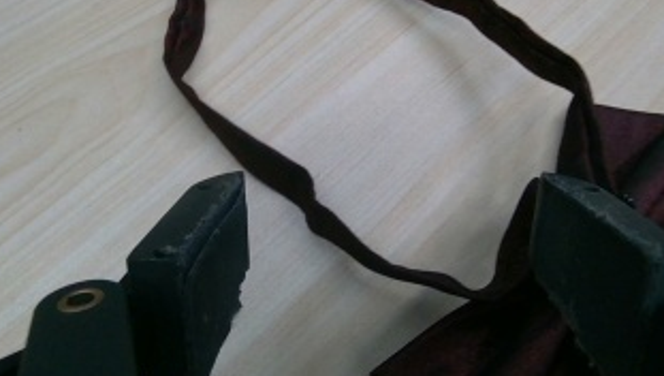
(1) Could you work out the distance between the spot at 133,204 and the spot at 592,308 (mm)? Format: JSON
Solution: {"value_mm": 130}
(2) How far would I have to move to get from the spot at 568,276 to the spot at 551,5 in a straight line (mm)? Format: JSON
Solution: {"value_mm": 135}
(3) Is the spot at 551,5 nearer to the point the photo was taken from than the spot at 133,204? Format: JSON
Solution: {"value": false}
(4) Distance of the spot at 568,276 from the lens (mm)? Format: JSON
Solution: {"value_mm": 83}
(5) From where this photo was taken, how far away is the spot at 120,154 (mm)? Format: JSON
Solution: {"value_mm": 156}
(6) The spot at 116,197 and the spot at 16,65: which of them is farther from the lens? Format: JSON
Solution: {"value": "spot at 16,65"}
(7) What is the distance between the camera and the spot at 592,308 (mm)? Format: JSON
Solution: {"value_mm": 77}
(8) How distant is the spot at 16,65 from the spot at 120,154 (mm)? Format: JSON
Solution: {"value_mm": 60}
